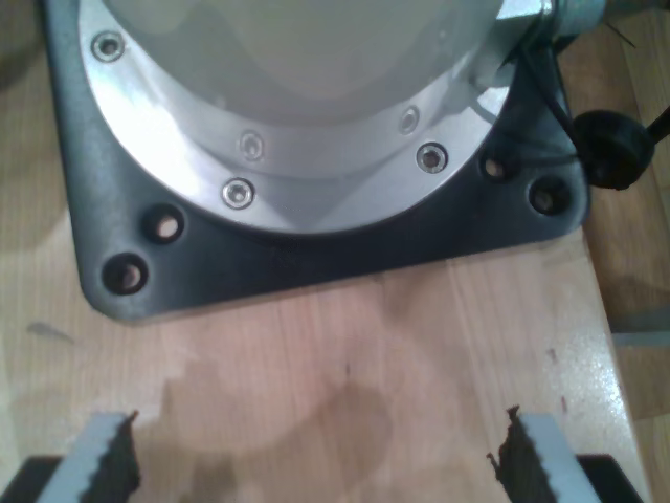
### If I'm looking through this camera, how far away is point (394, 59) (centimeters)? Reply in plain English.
Looking through the camera, point (394, 59) is about 12.2cm away.

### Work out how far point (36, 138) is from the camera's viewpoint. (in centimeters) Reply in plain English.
Point (36, 138) has a depth from the camera of 18.5cm.

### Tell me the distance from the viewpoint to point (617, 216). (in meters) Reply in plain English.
From the viewpoint of this photo, point (617, 216) is 1.046m away.

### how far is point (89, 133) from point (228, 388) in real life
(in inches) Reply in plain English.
The distance of point (228, 388) from point (89, 133) is about 3.2in.

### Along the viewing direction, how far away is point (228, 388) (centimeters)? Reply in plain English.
Measured from the camera, point (228, 388) is 17.8cm away.

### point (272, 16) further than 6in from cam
Nope

